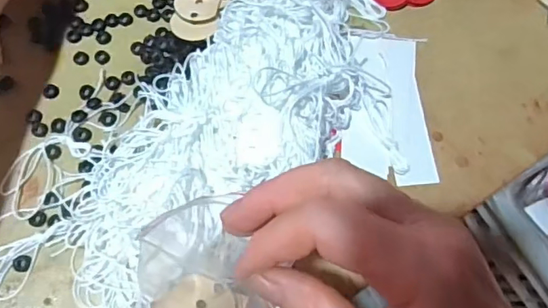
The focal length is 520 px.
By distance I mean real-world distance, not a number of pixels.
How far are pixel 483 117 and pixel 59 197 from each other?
0.279 metres

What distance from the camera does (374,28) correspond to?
0.366m

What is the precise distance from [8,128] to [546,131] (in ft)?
1.169

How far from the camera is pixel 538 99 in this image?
350 millimetres

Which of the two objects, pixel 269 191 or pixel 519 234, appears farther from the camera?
pixel 519 234

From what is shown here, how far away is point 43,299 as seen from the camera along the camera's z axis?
311mm

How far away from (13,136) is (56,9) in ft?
0.319

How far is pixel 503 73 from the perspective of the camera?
14.19 inches

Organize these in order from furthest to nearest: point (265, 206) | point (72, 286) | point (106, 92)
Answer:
point (106, 92), point (72, 286), point (265, 206)

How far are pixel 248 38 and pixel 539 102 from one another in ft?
0.642

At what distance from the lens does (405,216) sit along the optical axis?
197 mm

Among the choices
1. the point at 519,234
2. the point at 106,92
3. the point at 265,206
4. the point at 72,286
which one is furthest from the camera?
the point at 519,234

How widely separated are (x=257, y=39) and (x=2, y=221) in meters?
0.196

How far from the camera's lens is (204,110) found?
31.7 cm

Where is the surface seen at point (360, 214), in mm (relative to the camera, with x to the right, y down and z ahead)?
(30, 21, 188)

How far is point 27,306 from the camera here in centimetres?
31.0

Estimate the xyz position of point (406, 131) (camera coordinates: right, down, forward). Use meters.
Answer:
(0.085, -0.016, 0.343)

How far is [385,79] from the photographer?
0.352 m

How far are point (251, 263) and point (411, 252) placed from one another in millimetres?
60

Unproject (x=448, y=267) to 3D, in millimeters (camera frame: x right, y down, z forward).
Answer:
(55, 36, 176)

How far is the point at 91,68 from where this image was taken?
350 mm

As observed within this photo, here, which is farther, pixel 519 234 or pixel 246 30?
pixel 519 234

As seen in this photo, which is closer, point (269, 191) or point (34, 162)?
point (269, 191)
